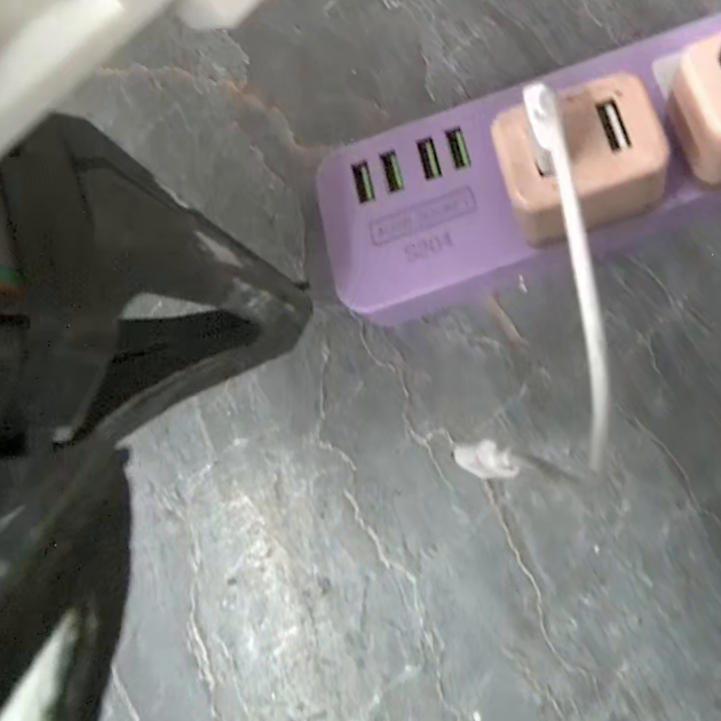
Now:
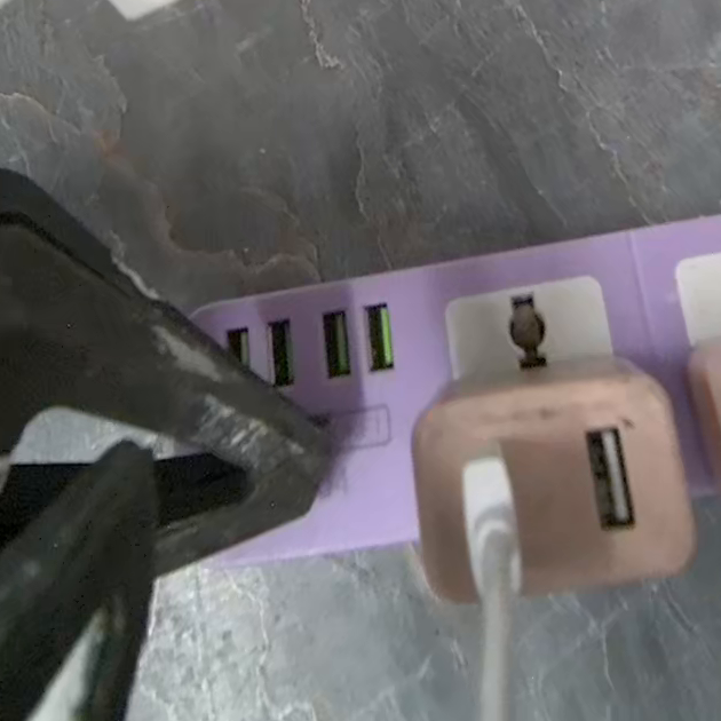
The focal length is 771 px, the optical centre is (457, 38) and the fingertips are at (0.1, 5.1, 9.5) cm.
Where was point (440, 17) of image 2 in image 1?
out of view
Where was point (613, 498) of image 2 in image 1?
[619, 133]
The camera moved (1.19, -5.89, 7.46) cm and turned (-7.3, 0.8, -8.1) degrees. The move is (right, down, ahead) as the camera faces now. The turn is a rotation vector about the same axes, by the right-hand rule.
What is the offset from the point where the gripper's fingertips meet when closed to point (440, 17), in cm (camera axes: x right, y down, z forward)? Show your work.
In image 1: out of view, so can't triangulate
Estimated depth ≈ 21.6 cm
Right of the camera = (x − centre x) × depth ÷ focal length = (440 − 457) × 21.6 ÷ 771 = -0.5 cm
Down from the camera = (y − centre y) × depth ÷ focal length = (17 − 38) × 21.6 ÷ 771 = -0.6 cm
Offset = (right, down, depth) − fingertips = (-0.5, -0.6, 21.6) − (0.1, 5.1, 9.5) = (-0.6, -5.7, 12.1) cm
Between the fingers? no
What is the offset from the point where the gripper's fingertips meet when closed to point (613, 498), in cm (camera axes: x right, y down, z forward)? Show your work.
In image 1: (619, 133)
Lens distortion: small
With the camera's turn undone = (619, 133) rotated by (7.3, -0.8, 8.1) degrees = (598, 55)
Shift in y = 55 − 498 = -443 px
Pixels from centre = 55 − 38 = 17 px
Depth = (focal length × move down − pixels from centre × move ahead) ÷ shift = (771 × (-5.89) − 17 × 7.46) ÷ (-443) = (-4541.19 − 126.82) ÷ (-443) = -4668.01 ÷ (-443) = 10.5 cm
Right of the camera ≈ 2.2 cm
Down from the camera ≈ 5.9 cm
Offset = (right, down, depth) − fingertips = (2.2, 5.9, 10.5) − (0.1, 5.1, 9.5) = (2.1, 0.8, 1.0) cm
Between the fingers? maybe
